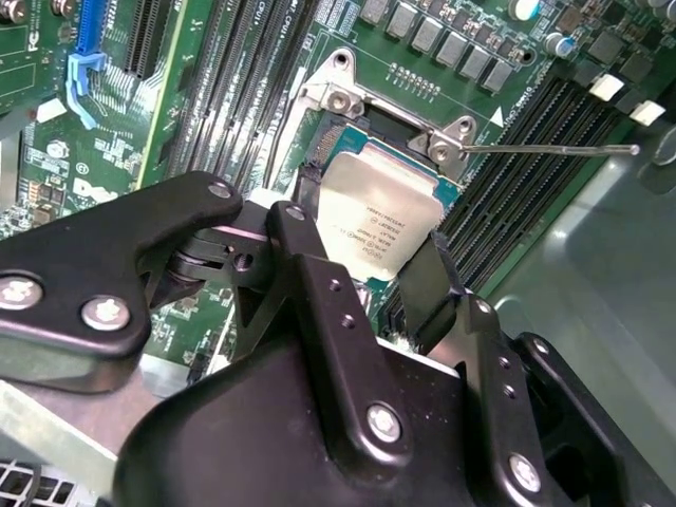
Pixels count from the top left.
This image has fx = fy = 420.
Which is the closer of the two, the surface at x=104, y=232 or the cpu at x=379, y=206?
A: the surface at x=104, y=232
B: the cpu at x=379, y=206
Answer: A: the surface at x=104, y=232
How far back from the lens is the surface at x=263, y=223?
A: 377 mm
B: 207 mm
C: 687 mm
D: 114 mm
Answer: D: 114 mm
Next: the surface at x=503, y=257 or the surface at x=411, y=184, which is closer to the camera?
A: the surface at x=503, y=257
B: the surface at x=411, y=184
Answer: B: the surface at x=411, y=184
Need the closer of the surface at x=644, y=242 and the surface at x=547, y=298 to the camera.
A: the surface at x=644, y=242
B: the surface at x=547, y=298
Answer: A: the surface at x=644, y=242
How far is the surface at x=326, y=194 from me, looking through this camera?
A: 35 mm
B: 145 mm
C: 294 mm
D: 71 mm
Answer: B: 145 mm
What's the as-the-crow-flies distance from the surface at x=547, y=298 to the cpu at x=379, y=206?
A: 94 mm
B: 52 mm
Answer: A: 94 mm
